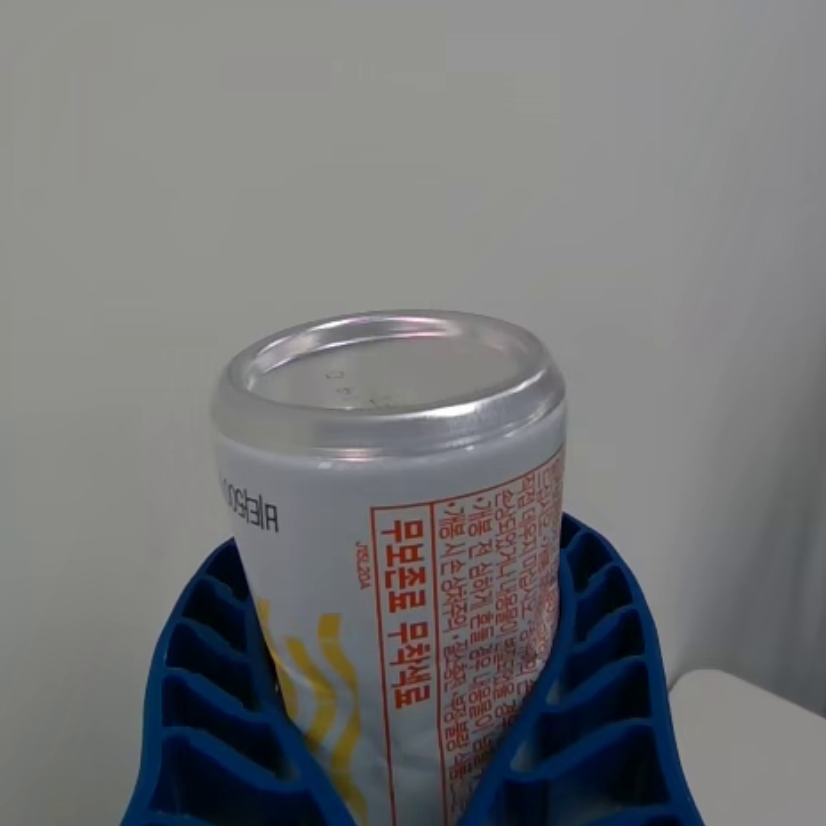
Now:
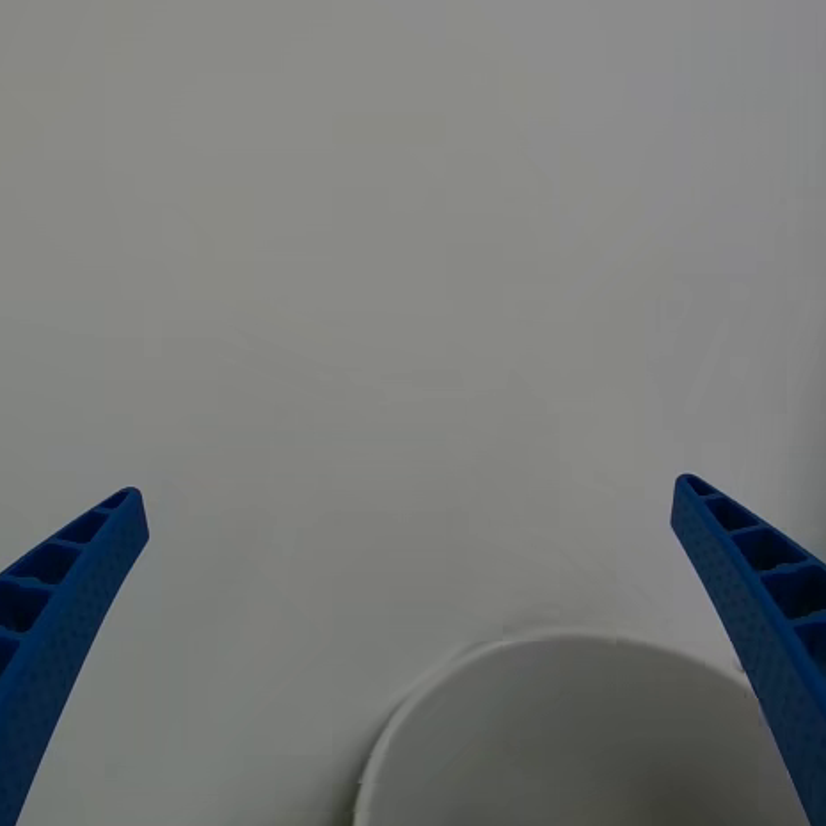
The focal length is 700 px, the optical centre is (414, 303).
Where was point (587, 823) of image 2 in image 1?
out of view
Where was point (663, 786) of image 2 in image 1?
out of view
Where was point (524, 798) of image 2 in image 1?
out of view
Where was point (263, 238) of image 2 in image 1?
out of view
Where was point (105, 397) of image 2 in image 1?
out of view
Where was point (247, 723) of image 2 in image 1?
out of view
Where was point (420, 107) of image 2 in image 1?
[206, 164]
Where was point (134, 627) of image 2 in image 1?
out of view
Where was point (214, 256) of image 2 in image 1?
out of view
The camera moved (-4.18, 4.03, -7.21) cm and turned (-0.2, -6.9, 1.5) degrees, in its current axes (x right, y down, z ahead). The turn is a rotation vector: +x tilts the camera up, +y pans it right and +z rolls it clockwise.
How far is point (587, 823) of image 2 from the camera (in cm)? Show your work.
In image 1: out of view, so can't triangulate
Depth ≈ 37.7 cm
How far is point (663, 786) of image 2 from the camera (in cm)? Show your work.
In image 1: out of view, so can't triangulate
Depth ≈ 37.8 cm
